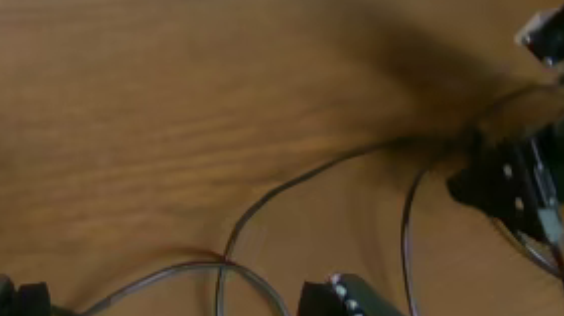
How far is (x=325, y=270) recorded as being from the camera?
0.497 meters

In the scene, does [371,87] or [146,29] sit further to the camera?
[371,87]

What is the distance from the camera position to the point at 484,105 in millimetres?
646

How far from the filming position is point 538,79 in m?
0.693

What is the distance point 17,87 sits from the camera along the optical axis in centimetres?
47.1

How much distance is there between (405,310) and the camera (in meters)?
0.507

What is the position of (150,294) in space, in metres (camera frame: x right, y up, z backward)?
(-0.089, -0.090, -0.438)

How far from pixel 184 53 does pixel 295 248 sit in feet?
0.608

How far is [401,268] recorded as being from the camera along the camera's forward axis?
0.523 meters

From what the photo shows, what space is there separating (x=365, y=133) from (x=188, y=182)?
0.169 meters

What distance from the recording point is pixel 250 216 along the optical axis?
19.38 inches

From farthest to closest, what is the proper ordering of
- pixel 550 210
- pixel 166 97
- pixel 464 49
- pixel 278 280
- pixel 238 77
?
pixel 464 49
pixel 238 77
pixel 166 97
pixel 278 280
pixel 550 210

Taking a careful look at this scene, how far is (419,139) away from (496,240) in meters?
0.100

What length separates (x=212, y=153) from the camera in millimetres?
509

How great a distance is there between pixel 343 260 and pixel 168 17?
24.9 centimetres

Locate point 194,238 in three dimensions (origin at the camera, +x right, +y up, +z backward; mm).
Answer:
(-63, -56, -469)

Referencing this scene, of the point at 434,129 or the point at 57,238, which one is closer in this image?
the point at 57,238

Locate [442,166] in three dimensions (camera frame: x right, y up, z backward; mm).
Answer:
(133, -5, -589)

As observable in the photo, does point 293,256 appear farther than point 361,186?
No

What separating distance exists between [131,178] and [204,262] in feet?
0.262

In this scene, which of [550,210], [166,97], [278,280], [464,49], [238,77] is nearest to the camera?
[550,210]

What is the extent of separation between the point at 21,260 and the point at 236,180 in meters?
0.169

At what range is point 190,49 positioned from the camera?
0.550 metres
